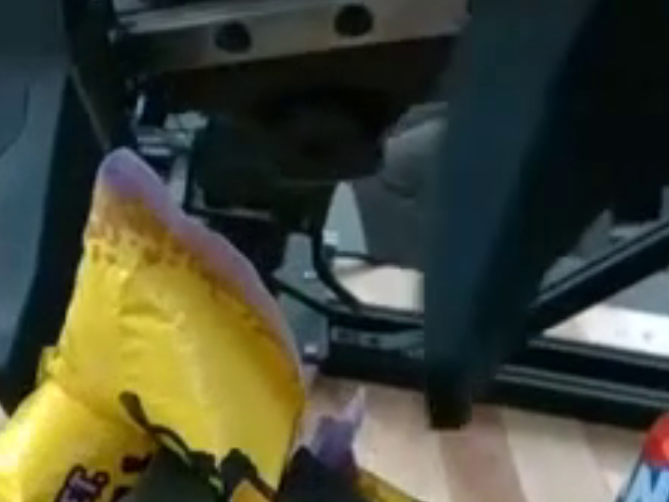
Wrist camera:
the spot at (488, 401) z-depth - 646mm
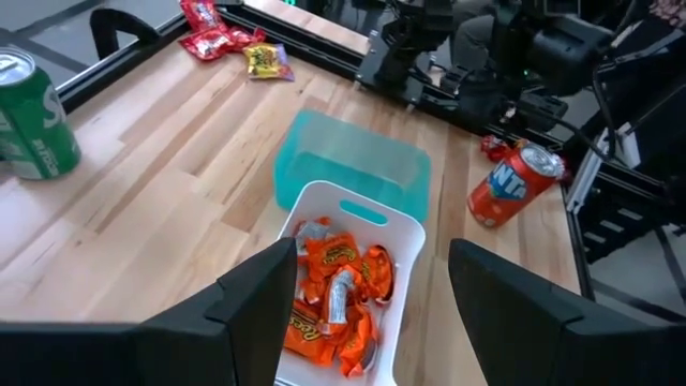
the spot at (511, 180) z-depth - 444mm
